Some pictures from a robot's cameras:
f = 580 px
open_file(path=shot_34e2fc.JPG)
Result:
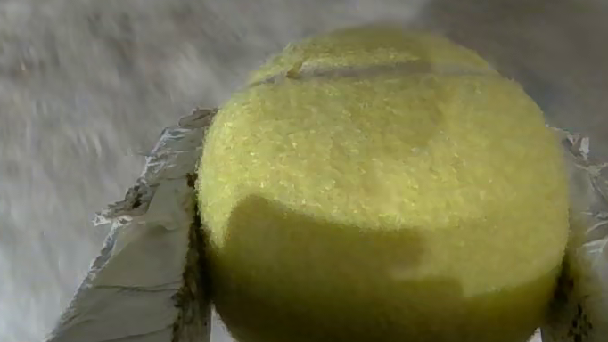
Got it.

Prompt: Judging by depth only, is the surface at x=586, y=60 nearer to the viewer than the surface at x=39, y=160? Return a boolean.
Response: True

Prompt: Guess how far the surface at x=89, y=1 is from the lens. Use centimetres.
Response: 18.6

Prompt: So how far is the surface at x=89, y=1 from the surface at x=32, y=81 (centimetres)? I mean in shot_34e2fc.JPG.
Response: 4.5

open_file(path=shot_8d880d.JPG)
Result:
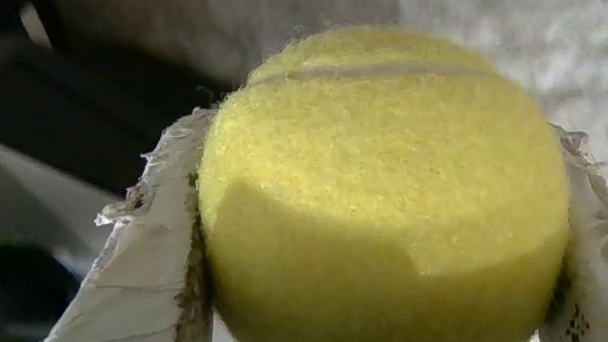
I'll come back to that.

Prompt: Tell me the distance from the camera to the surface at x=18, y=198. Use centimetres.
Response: 30.2

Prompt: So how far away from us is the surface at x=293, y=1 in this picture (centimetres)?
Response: 47.5

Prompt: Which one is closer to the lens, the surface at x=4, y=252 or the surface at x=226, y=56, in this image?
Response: surface at x=4, y=252

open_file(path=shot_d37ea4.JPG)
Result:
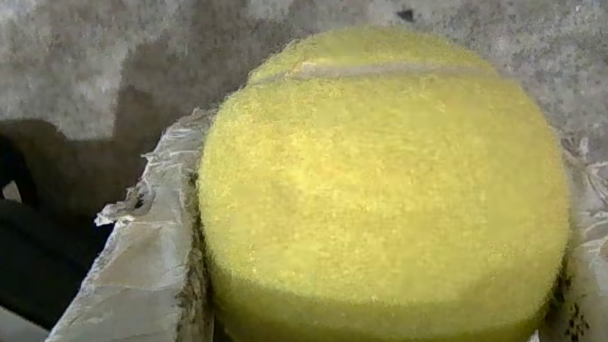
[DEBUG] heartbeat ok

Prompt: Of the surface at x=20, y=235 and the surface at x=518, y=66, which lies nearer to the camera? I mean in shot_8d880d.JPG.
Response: surface at x=20, y=235

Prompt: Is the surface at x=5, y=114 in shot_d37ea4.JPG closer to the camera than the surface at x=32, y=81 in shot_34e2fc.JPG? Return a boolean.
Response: False

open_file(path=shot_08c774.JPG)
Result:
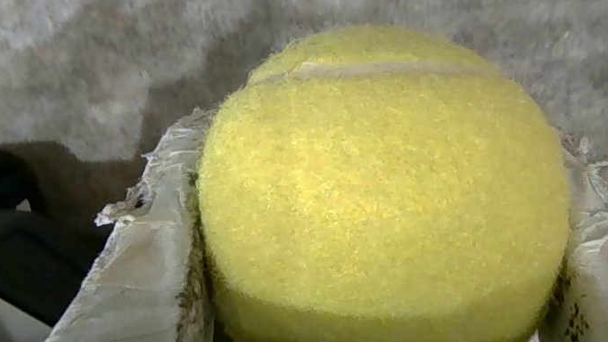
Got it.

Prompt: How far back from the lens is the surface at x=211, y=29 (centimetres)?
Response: 50.3

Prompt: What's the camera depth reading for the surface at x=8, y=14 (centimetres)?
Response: 51.3

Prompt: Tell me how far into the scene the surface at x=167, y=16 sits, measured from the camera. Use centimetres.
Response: 50.2

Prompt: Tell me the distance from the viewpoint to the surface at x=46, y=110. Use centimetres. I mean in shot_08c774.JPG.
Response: 53.9

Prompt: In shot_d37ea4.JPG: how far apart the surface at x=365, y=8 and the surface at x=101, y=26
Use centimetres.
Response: 22.5

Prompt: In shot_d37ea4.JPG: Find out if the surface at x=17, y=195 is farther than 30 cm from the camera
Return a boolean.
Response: True

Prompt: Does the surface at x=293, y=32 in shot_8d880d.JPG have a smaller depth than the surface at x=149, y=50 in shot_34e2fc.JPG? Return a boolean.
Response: False

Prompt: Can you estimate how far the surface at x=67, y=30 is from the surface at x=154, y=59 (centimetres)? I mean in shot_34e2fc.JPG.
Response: 3.3

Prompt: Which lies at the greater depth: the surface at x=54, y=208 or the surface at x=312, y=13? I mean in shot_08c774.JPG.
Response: surface at x=54, y=208

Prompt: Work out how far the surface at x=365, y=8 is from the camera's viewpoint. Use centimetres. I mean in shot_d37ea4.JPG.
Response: 46.7

